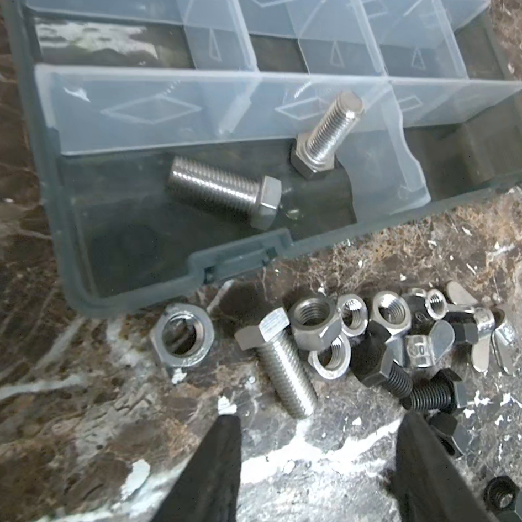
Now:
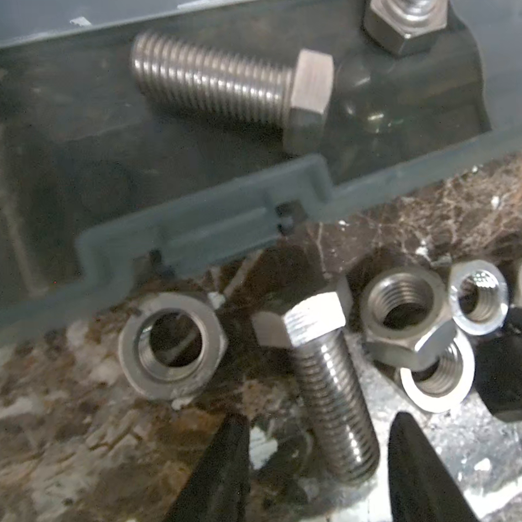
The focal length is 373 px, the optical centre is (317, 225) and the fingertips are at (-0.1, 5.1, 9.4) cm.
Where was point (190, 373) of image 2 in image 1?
[190, 358]
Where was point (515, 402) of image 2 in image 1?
[372, 370]
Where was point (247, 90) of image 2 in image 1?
[234, 193]
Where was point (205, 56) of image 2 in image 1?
[213, 173]
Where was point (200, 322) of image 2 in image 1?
[199, 323]
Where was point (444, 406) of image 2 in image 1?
[336, 377]
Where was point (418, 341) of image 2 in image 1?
[323, 330]
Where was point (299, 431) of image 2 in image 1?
[250, 399]
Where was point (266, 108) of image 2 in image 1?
[243, 203]
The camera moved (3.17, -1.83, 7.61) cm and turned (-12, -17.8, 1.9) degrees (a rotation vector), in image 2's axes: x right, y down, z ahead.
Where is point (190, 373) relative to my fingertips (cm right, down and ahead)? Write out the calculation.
Match in image 1: (190, 358)
Lens distortion: small
With the camera's turn undone = (190, 358) rotated by (12, 17.8, -1.9) degrees = (317, 272)
Shift in x = 317 - 190 = 127 px
Pixels from centre = 317 - 317 = 0 px
Depth = (focal length * move right - pixels from centre * move ahead) / shift = (373 * 3.17 - 0 * 7.61) / 127 = (1182.41 - 0) / 127 = 1182.41 / 127 = 9.3 cm
Right of the camera: about -3.2 cm
Down from the camera: about 3.5 cm
Offset = (right, down, depth) - fingertips = (-3.2, 3.5, 9.3) - (-0.1, 5.1, 9.4) = (-3.1, -1.6, -0.1) cm
Between the fingers? maybe
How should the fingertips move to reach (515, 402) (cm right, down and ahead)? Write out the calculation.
Match in image 1: (372, 370)
Lens distortion: small
With the camera's turn undone = (372, 370) rotated by (12, 17.8, -1.9) degrees = (497, 291)
Shift in y = 291 - 402 = -111 px
Pixels from centre = 291 - 225 = 66 px
Depth = (focal length * move down - pixels from centre * move ahead) / shift = (373 * (-1.83) - 66 * 7.61) / (-111) = (-682.59 - 502.26) / (-111) = -1184.85 / (-111) = 10.7 cm
Right of the camera: about 5.8 cm
Down from the camera: about 4.7 cm
Offset = (right, down, depth) - fingertips = (5.8, 4.7, 10.7) - (-0.1, 5.1, 9.4) = (5.9, -0.4, 1.3) cm
Between the fingers? no
